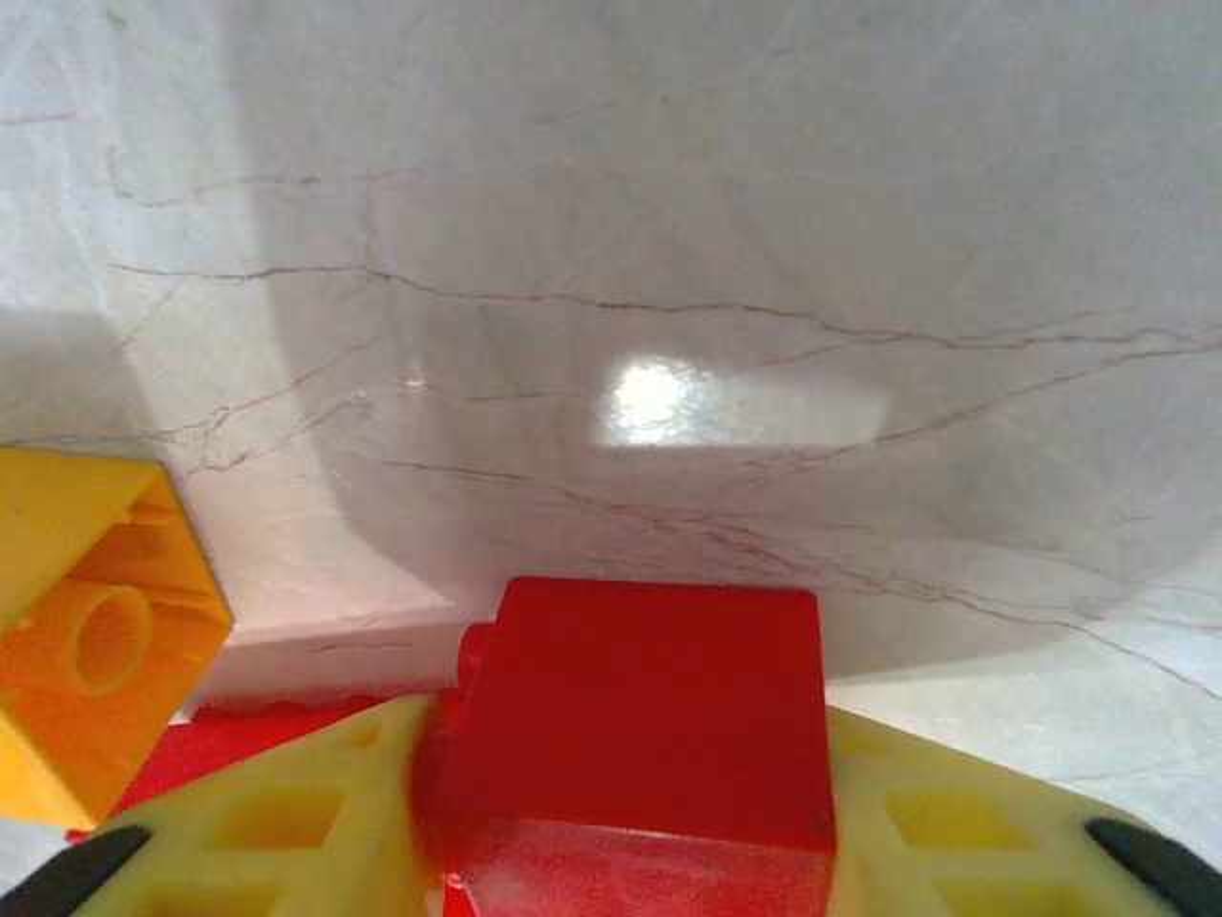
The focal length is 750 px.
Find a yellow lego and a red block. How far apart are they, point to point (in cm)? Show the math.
Yellow lego: pixel (117, 619), depth ~ 9.2 cm
Red block: pixel (634, 755), depth ~ 7.5 cm
Offset across the image ~ 6.4 cm
Depth offset = 9.2 - 7.5 = 1.7 cm
Total distance = sqrt(offset across the image**2 + depth offset**2) = sqrt(6.4**2 + 1.7**2) = 6.6 cm
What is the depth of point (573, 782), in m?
0.07
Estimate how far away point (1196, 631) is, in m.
0.09
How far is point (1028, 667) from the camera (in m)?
0.09
